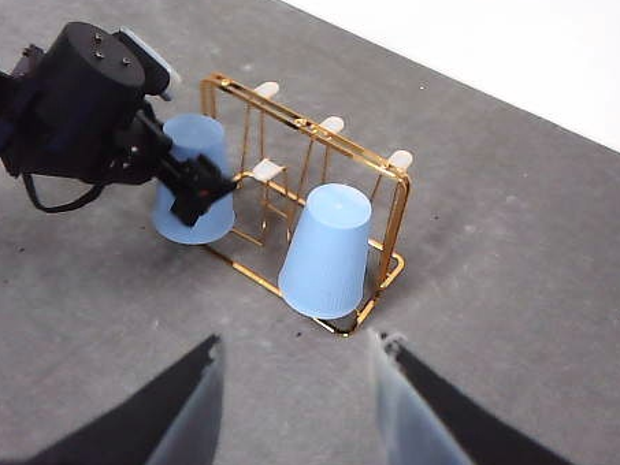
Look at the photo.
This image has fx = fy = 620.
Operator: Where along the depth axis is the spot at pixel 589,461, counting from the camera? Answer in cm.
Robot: ~54.4 cm
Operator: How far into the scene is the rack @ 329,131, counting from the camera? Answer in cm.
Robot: ~55.0 cm
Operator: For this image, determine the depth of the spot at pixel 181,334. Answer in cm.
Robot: ~58.6 cm
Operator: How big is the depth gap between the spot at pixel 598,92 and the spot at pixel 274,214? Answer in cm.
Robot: ~11.7 cm
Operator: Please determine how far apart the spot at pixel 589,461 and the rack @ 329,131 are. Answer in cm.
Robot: ~36.9 cm
